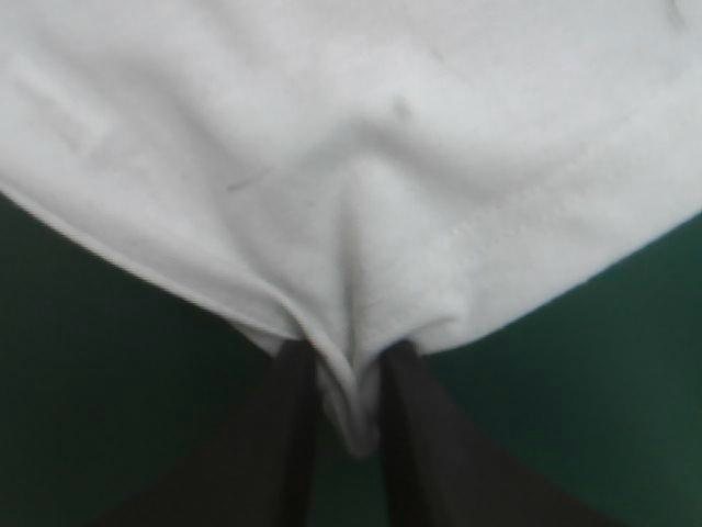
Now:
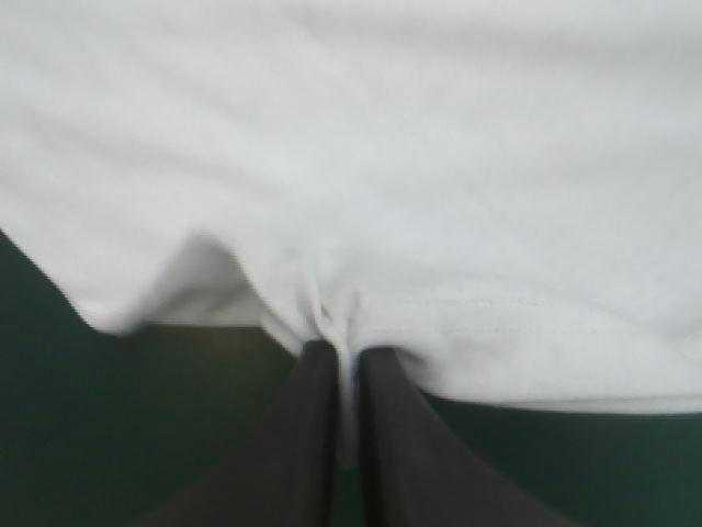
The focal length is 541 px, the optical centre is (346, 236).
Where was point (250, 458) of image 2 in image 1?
on the gripper
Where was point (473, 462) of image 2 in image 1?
on the gripper
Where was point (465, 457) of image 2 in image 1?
on the gripper
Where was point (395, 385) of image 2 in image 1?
on the gripper
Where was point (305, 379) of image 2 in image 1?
on the gripper
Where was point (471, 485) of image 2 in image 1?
on the gripper
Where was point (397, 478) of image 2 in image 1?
on the gripper
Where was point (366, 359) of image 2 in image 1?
on the gripper
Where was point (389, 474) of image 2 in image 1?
on the gripper
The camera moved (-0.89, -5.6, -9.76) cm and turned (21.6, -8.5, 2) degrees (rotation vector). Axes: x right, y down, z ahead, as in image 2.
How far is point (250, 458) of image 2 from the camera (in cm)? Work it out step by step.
Match in image 1: it moves with the camera, so can't triangulate
Depth by eye ≈ 7.4 cm
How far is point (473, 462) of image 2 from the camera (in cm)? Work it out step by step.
Match in image 1: it moves with the camera, so can't triangulate
Depth by eye ≈ 7.3 cm
